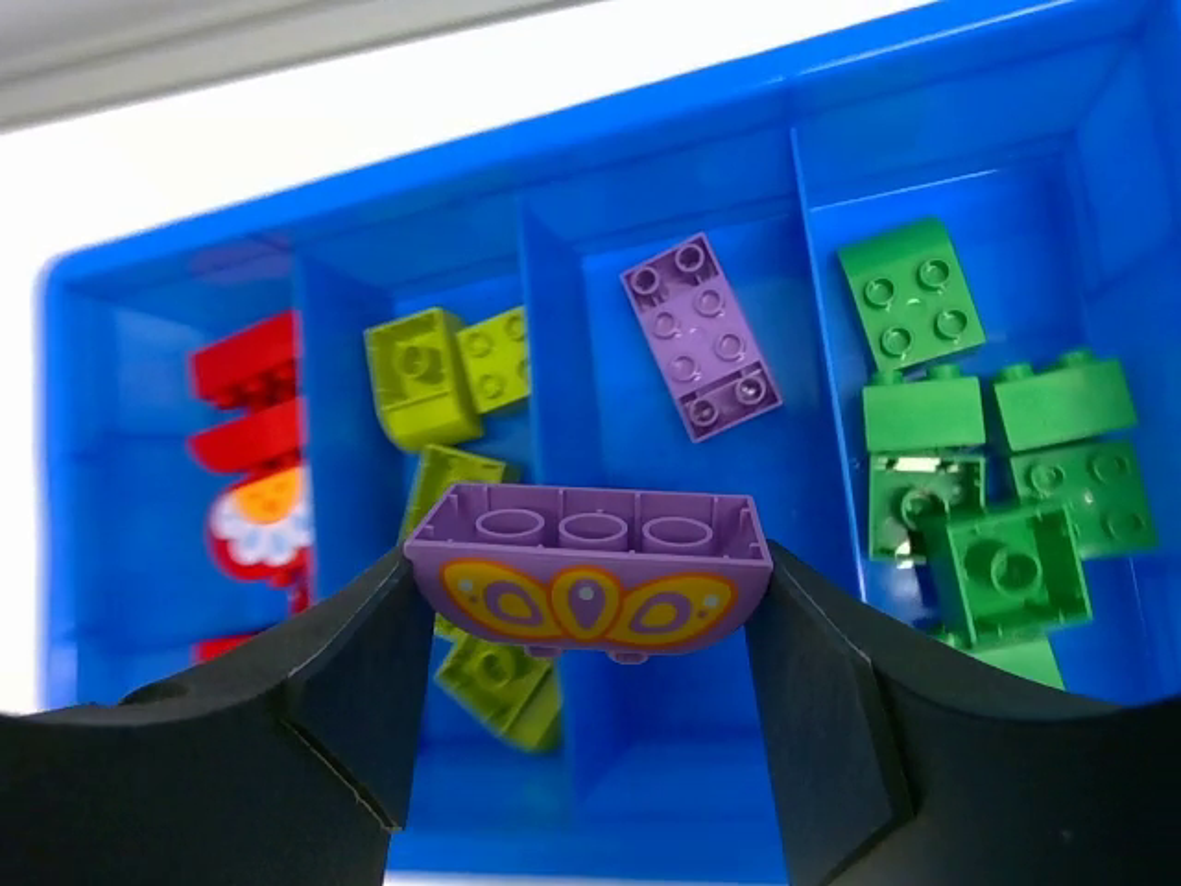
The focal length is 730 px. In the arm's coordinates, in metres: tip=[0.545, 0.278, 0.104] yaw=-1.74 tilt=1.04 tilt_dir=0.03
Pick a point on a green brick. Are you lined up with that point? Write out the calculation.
Green brick: pixel (905, 275)
Going straight down, the gripper lands at: (590, 557)
Offset right in the picture ~ 0.071 m
Offset up in the picture ~ 0.084 m
Picture right, in the arm's axes = (cos(yaw), sin(yaw)) = (cos(-1.74), sin(-1.74)) = (-0.168, -0.986)
Picture up, in the arm's axes = (-sin(yaw), cos(yaw)) = (0.986, -0.168)
Move = offset right * picture right + offset up * picture up = 0.071 * (-0.168, -0.986) + 0.084 * (0.986, -0.168) = (0.071, -0.084) m
Goal = tip + move = (0.545, 0.278) + (0.071, -0.084) = (0.616, 0.194) m
Distance to move = sqrt(0.071**2 + (-0.084)**2) = 0.110 m
Lined up (within 0.02 m)? 0.110 >= 0.02, so no
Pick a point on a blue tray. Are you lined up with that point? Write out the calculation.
Blue tray: pixel (999, 119)
Going straight down, the gripper lands at: (590, 557)
Offset right in the picture ~ 0.097 m
Offset up in the picture ~ 0.121 m
Picture right, in the arm's axes = (cos(yaw), sin(yaw)) = (cos(-1.74), sin(-1.74)) = (-0.168, -0.986)
Picture up, in the arm's axes = (-sin(yaw), cos(yaw)) = (0.986, -0.168)
Move = offset right * picture right + offset up * picture up = 0.097 * (-0.168, -0.986) + 0.121 * (0.986, -0.168) = (0.103, -0.116) m
Goal = tip + move = (0.545, 0.278) + (0.103, -0.116) = (0.648, 0.162) m
Distance to move = sqrt(0.103**2 + (-0.116)**2) = 0.155 m
Lined up (within 0.02 m)? 0.155 >= 0.02, so no
